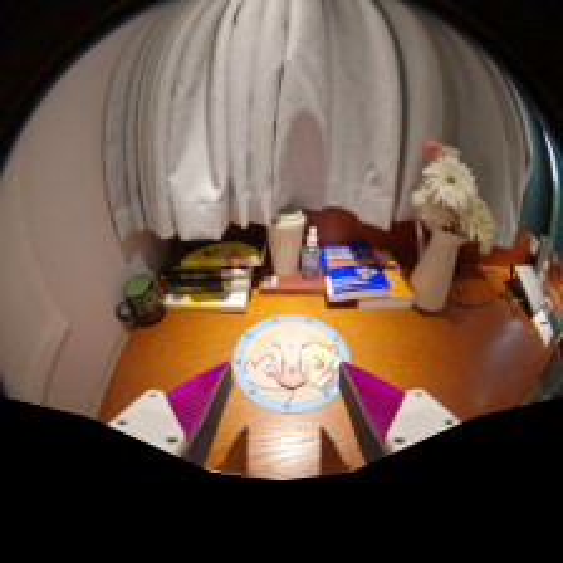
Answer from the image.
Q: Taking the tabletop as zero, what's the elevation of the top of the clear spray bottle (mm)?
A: 153 millimeters
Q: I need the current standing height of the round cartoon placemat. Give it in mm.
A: 42 millimeters
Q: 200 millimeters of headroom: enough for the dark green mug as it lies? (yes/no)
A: yes
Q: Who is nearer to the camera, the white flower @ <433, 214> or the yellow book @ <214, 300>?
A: the white flower
